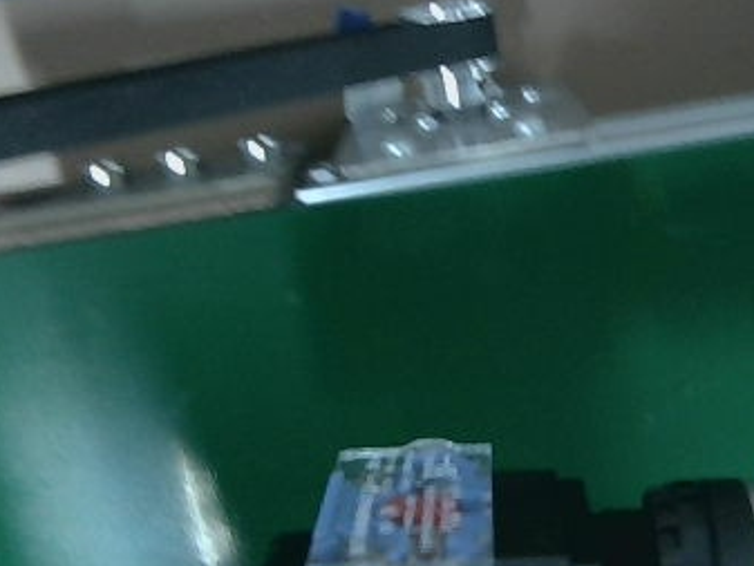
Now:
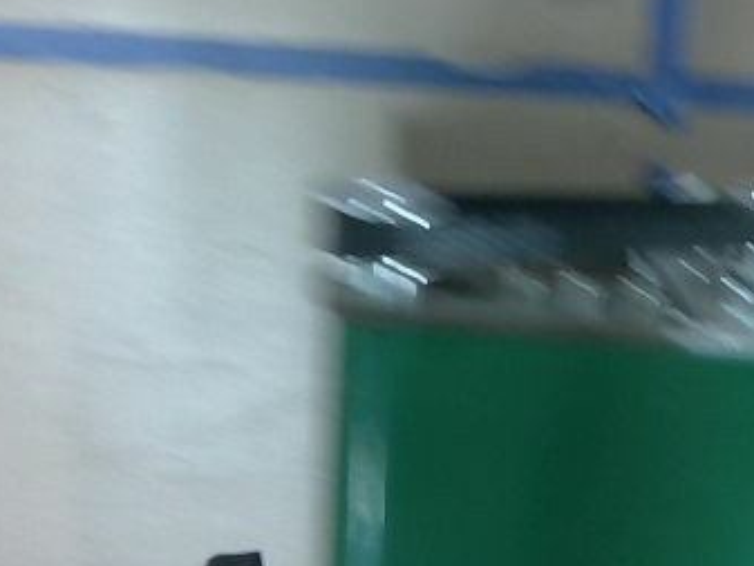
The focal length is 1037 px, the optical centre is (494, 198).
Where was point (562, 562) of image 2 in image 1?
[256, 512]
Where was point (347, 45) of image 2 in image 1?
out of view
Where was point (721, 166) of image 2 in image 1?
out of view
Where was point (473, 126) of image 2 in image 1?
[116, 19]
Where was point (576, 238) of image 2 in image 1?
[162, 101]
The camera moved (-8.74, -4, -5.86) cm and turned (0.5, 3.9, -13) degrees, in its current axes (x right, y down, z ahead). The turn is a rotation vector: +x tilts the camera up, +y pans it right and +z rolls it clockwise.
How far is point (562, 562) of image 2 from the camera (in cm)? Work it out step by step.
Same point in image 1: (256, 512)
Lens distortion: small
Corrected for the turn = (256, 512) rotated by (-0.5, -3.9, 13) degrees = (113, 457)
Disparity in x = 113 - 562 = -449 px
Pixels from centre = 113 - 494 = -381 px
Depth = (focal length * move right - pixels from centre * move ahead) / disparity = (1037 * (-8.74) - (-381) * (-5.86)) / (-449) = (-9063.38 - 2232.66) / (-449) = -11296.04 / (-449) = 25.2 cm
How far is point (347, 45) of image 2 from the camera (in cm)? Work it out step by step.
Same point in image 1: out of view, so can't triangulate
Depth ≈ 28.8 cm
